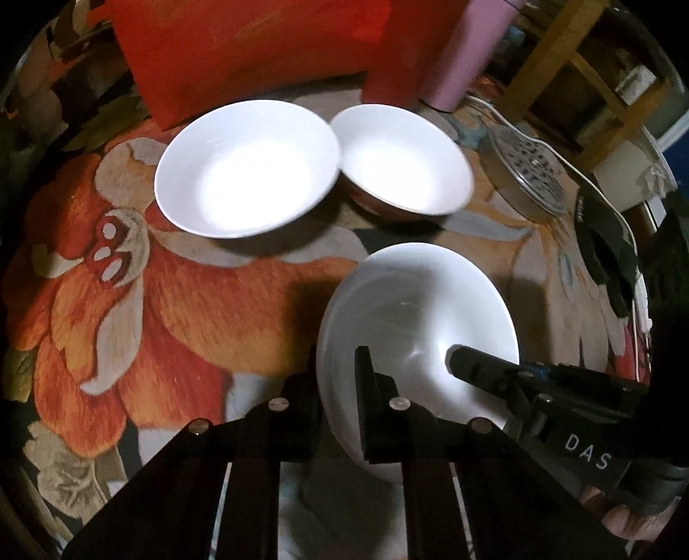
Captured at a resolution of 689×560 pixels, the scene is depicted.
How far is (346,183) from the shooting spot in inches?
5.96

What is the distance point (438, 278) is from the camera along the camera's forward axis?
134 millimetres

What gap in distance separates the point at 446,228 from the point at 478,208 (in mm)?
56

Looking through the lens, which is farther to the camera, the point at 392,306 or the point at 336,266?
the point at 336,266

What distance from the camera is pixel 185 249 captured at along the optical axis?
15.7 centimetres

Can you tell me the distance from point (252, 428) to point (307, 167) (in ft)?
0.47

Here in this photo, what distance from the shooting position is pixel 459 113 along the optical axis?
0.29 metres

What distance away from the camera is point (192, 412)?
0.422 feet

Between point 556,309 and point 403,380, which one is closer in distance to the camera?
point 403,380

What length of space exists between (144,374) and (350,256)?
0.529ft

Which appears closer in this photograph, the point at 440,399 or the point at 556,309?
the point at 440,399

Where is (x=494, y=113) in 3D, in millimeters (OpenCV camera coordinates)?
(254, -292, 321)

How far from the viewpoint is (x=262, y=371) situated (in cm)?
14.7

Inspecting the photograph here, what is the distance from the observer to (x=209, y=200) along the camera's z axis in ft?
0.50

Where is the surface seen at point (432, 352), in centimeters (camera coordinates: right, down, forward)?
(5.3, 3.8, 14.8)

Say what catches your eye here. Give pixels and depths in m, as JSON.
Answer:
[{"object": "flowered cloth", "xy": [172, 301], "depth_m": 0.145}]

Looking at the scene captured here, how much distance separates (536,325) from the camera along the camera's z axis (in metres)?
0.20

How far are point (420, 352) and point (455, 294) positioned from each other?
4.1 centimetres
